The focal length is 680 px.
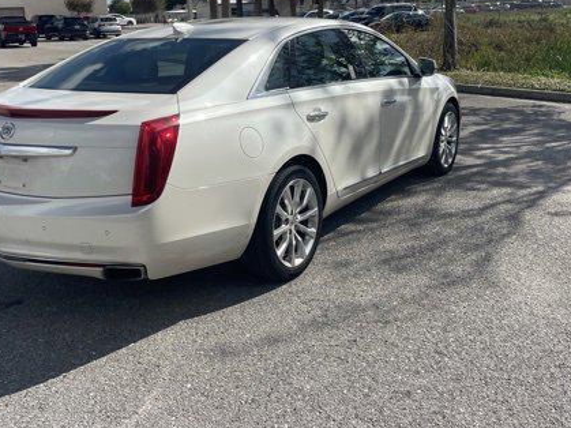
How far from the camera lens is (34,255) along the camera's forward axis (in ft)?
11.8

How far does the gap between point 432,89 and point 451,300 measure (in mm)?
2740

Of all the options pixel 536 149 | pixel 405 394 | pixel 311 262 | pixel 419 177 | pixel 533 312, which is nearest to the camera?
pixel 405 394

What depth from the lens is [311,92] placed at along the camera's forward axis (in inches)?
179

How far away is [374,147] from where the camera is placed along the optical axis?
205 inches

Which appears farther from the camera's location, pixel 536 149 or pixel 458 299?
pixel 536 149

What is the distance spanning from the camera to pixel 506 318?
380 cm

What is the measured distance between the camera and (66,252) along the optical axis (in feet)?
11.6

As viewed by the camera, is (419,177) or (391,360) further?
(419,177)

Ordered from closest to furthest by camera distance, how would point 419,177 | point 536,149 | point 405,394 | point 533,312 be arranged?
point 405,394 < point 533,312 < point 419,177 < point 536,149

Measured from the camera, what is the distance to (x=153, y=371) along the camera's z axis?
3.39m

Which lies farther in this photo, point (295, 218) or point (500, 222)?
point (500, 222)

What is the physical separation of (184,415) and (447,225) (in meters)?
2.96

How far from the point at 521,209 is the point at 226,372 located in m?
3.34

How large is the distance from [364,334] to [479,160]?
14.4 feet

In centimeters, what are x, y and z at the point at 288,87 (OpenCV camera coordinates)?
(2, -83, 441)

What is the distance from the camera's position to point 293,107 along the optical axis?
170 inches

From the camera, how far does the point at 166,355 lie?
3543 millimetres

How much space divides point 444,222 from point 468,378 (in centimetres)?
230

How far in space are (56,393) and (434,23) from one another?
64.7 ft

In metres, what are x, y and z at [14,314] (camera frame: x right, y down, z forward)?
(-1.59, 0.59, 4.02)

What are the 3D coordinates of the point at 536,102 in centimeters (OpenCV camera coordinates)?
(439, -194, 1169)

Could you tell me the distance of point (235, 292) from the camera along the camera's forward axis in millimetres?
4248
